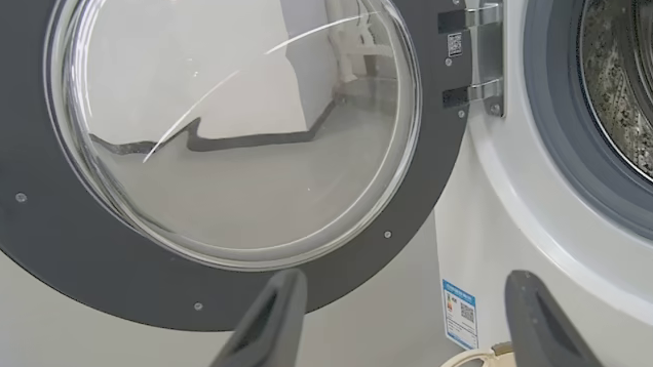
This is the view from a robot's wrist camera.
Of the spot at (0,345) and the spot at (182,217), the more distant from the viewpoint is the spot at (0,345).
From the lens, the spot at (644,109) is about 626 mm away.
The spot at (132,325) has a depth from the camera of 874 mm.
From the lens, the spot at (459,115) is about 480 mm away.
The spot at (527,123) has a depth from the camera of 475 mm.
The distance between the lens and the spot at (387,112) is 420 mm.
